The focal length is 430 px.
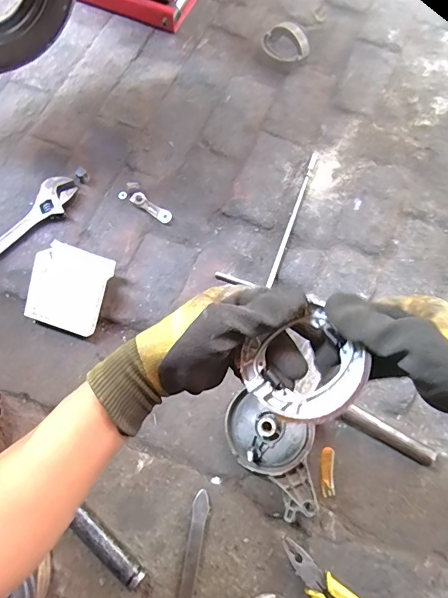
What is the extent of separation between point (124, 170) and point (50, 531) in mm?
613

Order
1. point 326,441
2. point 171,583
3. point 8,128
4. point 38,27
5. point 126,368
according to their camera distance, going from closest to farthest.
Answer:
point 126,368, point 171,583, point 326,441, point 38,27, point 8,128

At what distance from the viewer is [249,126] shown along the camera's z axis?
830 mm

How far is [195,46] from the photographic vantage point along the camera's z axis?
0.896 metres

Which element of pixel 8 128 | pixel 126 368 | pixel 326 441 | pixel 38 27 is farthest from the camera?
pixel 8 128

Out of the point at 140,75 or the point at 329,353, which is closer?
the point at 329,353

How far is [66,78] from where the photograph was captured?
0.851m

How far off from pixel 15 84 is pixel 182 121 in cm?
33.9

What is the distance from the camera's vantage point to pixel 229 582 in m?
0.562

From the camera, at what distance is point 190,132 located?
81.9cm

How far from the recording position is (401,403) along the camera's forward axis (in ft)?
2.173

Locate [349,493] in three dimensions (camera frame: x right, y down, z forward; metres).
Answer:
(0.177, 0.275, 0.605)

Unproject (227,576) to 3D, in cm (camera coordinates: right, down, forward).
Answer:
(0.4, 36.6, 56.5)

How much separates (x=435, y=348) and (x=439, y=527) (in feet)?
1.464

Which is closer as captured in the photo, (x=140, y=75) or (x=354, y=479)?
(x=354, y=479)

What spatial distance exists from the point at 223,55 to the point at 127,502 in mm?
862

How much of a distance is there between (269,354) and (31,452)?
0.666 feet

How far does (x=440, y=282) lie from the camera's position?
0.740 metres

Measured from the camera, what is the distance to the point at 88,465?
33.8 centimetres

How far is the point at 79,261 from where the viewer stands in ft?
2.206

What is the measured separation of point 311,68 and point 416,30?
26.8 centimetres

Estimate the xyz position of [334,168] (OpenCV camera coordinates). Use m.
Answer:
(0.209, -0.246, 0.809)

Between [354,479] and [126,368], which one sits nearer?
[126,368]
